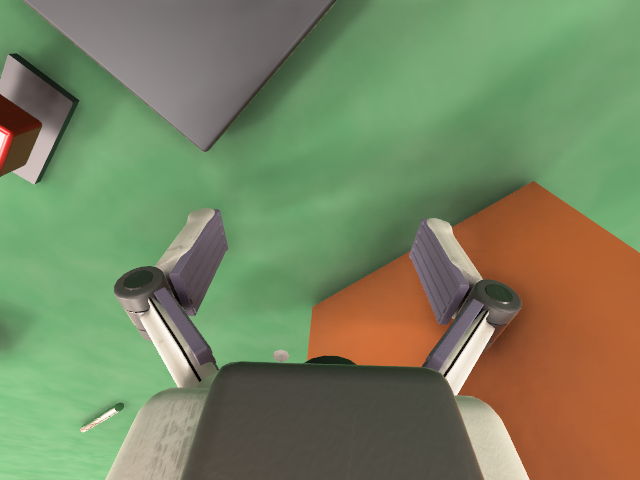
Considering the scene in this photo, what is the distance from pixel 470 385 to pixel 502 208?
0.306 ft

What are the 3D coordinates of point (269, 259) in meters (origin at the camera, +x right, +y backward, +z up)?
(-0.035, -0.184, -0.013)

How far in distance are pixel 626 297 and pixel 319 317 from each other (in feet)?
0.495

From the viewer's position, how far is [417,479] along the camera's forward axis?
2.7cm

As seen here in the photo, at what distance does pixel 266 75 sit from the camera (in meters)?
0.094

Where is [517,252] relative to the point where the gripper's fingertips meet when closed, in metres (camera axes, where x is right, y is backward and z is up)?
(0.090, 0.015, -0.009)

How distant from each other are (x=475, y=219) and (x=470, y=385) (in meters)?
0.089

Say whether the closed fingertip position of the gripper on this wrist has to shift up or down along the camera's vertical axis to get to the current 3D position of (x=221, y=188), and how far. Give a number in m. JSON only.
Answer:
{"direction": "up", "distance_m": 0.025}

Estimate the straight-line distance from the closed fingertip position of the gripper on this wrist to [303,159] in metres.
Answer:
0.039

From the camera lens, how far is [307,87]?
118mm

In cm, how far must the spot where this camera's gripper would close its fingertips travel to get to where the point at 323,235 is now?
3.4

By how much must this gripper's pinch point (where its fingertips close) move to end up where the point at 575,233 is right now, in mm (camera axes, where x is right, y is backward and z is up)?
(105, 27, -1)

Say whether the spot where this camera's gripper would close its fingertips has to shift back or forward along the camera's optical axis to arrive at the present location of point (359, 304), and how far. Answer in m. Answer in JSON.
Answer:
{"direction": "forward", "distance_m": 0.036}

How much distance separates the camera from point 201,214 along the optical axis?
0.395 feet

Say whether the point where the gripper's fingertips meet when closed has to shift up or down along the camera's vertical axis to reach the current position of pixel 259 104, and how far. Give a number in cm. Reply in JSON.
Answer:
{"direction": "up", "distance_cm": 5.9}

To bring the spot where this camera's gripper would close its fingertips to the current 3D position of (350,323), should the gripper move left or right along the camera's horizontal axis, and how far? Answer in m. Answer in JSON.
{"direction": "right", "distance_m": 0.019}

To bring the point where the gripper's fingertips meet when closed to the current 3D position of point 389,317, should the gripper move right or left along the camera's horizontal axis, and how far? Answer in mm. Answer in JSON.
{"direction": "right", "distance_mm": 38}

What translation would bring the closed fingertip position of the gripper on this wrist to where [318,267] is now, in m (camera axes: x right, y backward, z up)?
(-0.001, -0.052, -0.023)

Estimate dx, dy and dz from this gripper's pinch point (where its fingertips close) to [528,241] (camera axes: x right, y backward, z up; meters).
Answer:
(0.094, 0.015, -0.004)

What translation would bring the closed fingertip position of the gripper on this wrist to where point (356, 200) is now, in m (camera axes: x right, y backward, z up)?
(0.021, -0.018, 0.019)
